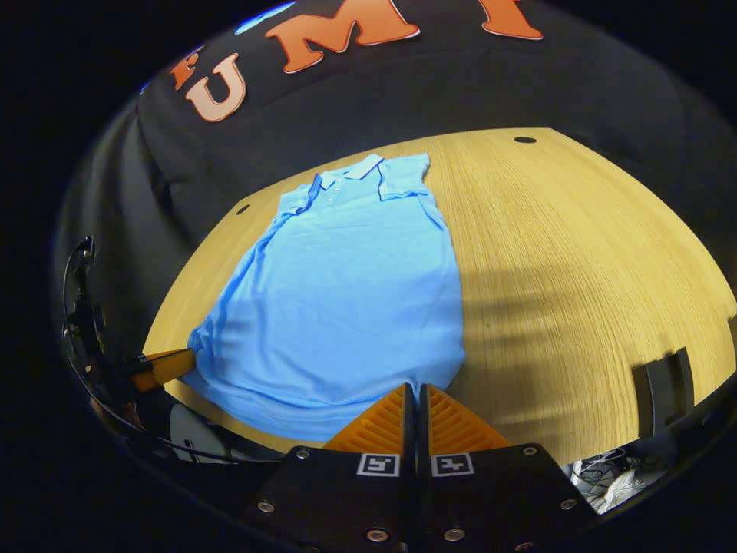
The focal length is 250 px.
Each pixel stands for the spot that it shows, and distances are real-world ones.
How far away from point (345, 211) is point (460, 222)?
0.601 feet

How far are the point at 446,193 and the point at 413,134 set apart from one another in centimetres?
38.5

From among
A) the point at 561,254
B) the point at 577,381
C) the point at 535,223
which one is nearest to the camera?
the point at 577,381

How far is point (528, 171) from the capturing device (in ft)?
0.956

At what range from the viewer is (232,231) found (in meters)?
0.571

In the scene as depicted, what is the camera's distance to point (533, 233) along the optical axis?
0.682 feet

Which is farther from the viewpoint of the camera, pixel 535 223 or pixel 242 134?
pixel 242 134

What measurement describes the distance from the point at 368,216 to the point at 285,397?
273 millimetres

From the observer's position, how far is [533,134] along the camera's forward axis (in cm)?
40.5

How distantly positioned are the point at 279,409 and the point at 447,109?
2.367ft

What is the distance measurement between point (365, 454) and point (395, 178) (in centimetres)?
41.1

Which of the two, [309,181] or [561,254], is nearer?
[561,254]

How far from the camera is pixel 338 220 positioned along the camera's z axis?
1.173ft

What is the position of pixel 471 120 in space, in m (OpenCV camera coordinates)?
(0.243, -0.468, 0.476)

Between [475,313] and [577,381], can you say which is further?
[475,313]

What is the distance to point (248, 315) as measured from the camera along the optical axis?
28.3cm

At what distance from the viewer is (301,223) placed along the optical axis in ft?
1.304

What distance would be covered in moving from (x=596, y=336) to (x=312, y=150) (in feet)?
2.563

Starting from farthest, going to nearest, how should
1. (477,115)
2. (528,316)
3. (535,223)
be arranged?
(477,115) > (535,223) > (528,316)

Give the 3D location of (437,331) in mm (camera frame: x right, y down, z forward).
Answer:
(53, 48, 180)

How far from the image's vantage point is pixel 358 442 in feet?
0.262

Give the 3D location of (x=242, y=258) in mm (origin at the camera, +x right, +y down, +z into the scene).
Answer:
(-216, -35, 377)

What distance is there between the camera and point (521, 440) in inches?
3.86
